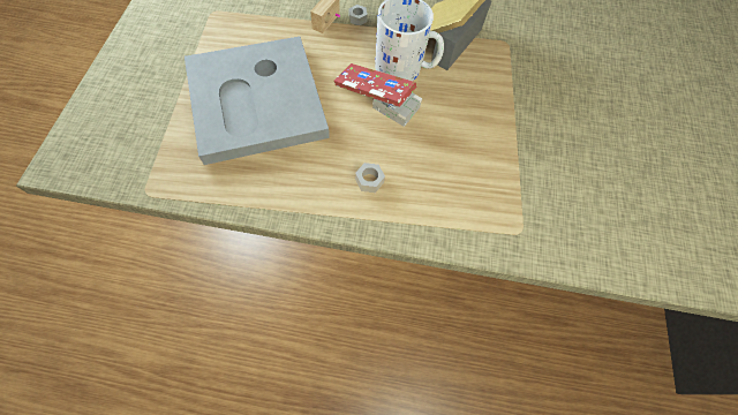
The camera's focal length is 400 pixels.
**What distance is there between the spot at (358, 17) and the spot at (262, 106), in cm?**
26.5

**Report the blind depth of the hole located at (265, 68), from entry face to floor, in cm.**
1.9

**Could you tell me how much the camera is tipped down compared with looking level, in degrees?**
65

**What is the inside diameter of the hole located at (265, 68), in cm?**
3.7

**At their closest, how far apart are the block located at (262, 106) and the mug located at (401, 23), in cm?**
11.4

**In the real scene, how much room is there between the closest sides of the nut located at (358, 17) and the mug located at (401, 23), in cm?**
8.1

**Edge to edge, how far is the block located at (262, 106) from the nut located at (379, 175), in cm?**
8.0

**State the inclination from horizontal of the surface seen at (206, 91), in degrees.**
0

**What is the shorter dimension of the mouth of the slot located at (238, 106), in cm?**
5.1

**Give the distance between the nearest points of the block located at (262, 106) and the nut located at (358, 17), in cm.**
11.0

